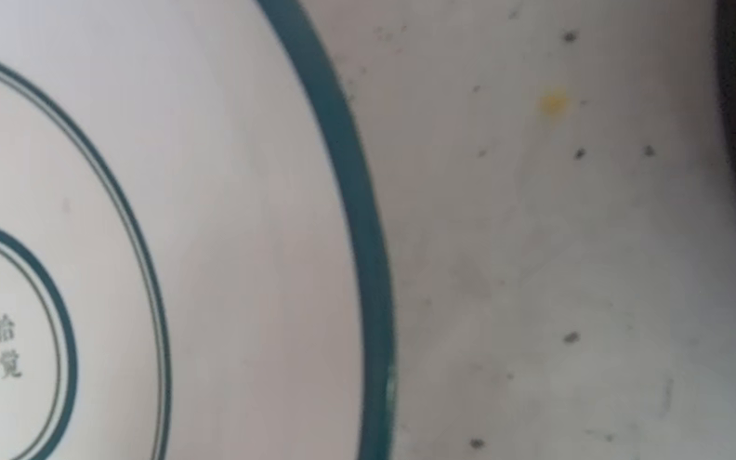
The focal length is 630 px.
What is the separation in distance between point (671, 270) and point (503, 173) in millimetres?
29

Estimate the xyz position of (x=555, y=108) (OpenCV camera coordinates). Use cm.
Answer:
(2.8, -1.7, 12.0)

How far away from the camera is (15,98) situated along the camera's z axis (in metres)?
0.11

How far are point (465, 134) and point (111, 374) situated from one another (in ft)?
0.24

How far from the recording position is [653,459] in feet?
0.39

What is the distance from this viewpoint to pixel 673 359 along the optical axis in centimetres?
11.9

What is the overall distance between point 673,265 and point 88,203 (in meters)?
0.10

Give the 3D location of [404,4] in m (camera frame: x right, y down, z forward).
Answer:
(0.004, -0.035, 0.121)

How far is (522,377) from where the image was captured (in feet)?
0.39

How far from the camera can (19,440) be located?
4.26 inches

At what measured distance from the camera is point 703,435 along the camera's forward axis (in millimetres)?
118

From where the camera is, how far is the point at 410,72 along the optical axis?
0.396 ft

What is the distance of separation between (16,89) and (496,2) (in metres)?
0.08

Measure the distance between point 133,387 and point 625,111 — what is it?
0.298 feet

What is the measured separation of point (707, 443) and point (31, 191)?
0.12 meters

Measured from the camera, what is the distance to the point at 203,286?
0.333ft

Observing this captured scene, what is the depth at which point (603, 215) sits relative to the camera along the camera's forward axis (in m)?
0.12

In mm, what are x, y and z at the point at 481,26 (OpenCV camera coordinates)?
(16, -30, 120)
